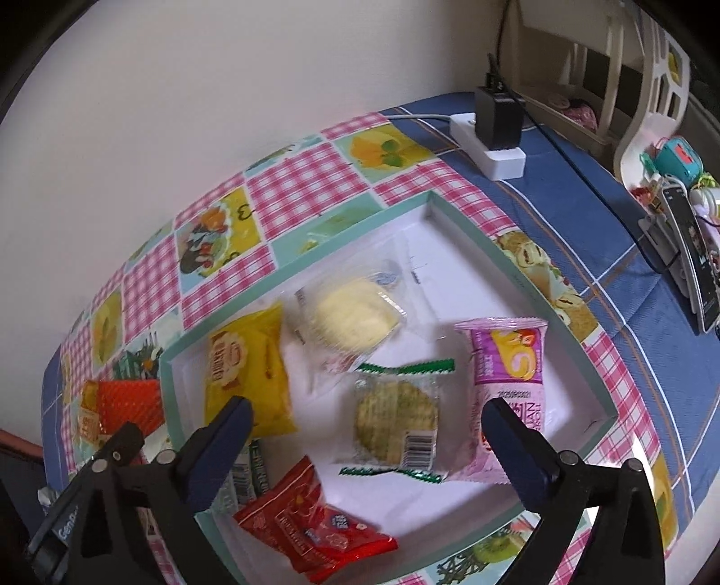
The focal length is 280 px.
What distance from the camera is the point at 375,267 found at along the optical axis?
229mm

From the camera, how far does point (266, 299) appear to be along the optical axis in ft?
0.738

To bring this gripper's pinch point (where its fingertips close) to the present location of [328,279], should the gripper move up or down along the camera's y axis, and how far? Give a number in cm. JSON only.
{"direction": "up", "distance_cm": 6.1}

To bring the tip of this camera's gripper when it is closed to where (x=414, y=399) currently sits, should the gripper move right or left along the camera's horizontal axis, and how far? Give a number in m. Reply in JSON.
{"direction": "right", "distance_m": 0.028}

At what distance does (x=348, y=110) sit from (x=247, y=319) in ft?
1.167

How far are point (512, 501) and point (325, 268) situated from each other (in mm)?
230

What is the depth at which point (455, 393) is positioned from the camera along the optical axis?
173 mm

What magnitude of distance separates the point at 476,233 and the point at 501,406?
0.483 ft

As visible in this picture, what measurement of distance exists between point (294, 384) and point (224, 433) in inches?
4.74

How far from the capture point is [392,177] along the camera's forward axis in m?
0.277

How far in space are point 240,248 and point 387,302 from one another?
0.194 meters

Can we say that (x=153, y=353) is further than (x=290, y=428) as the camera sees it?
Yes

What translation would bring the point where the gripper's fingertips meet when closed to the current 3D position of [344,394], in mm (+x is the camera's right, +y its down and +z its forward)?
(-16, 18, 60)

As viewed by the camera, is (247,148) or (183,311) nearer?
(183,311)

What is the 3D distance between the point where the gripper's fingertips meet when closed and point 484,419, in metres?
0.056

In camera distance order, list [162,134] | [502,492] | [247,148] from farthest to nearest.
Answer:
[247,148] → [162,134] → [502,492]

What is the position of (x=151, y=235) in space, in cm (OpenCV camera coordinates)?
(-34.4, -13.1, 33.5)

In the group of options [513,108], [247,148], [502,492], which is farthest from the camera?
[247,148]

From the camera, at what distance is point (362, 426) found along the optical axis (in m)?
0.158

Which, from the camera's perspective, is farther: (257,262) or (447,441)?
(257,262)

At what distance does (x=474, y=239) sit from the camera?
7.88 inches

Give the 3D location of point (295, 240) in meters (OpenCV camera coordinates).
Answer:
(-0.069, -0.077, 0.265)

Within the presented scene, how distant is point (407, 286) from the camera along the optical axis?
21.5 centimetres

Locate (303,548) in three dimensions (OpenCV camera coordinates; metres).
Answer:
(-0.032, 0.121, 0.104)

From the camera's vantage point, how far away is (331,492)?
0.161m

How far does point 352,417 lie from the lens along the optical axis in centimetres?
18.1

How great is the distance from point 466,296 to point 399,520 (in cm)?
16.8
